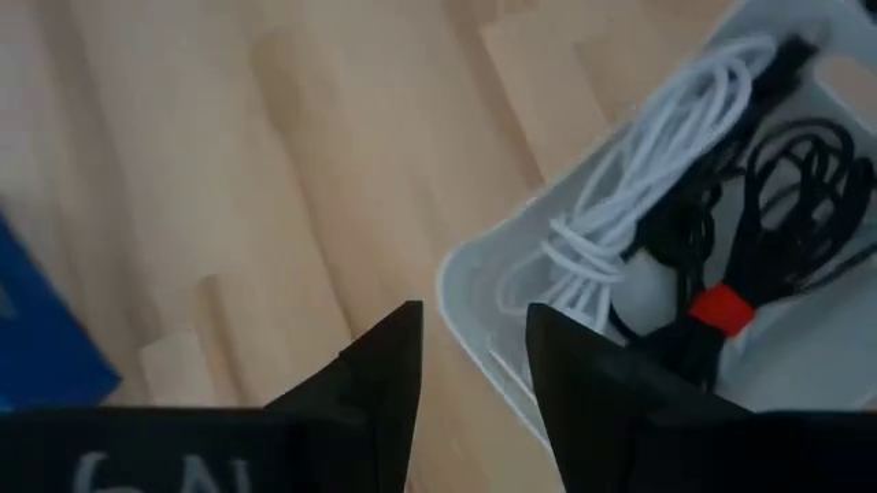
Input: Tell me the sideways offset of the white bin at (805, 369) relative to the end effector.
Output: Right: 6.5 inches
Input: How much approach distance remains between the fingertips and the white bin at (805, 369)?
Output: About 3.3 inches
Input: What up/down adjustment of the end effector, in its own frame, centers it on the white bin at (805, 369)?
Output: Down: 2.8 inches
